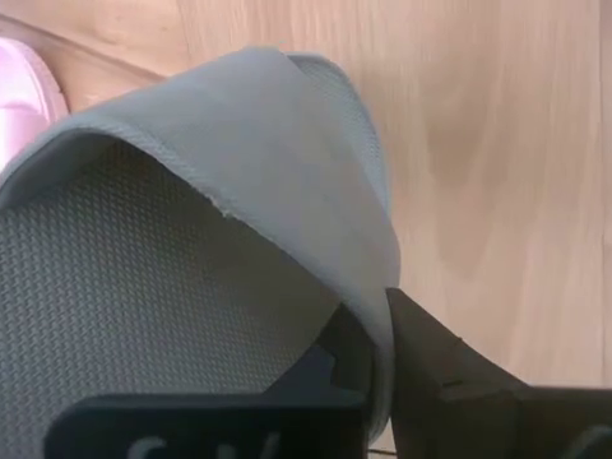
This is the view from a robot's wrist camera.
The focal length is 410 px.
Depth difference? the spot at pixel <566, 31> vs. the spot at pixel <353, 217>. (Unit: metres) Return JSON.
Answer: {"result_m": 0.049}
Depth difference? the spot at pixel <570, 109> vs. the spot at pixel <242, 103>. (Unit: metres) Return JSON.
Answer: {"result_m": 0.062}
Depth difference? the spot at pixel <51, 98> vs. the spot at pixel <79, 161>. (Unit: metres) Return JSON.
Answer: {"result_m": 0.248}
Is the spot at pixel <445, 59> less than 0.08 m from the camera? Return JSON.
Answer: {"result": false}
